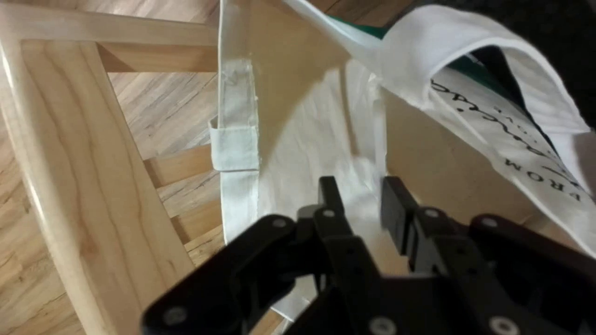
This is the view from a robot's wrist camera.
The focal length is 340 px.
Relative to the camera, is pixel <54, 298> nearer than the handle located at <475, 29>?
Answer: no
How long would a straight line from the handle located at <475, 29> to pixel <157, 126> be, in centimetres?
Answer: roughly 142.9 cm
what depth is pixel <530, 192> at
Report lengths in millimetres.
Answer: roughly 173 mm
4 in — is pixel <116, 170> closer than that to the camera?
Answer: no
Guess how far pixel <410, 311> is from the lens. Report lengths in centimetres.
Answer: roughly 8.0 cm
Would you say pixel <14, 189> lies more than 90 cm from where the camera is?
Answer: yes
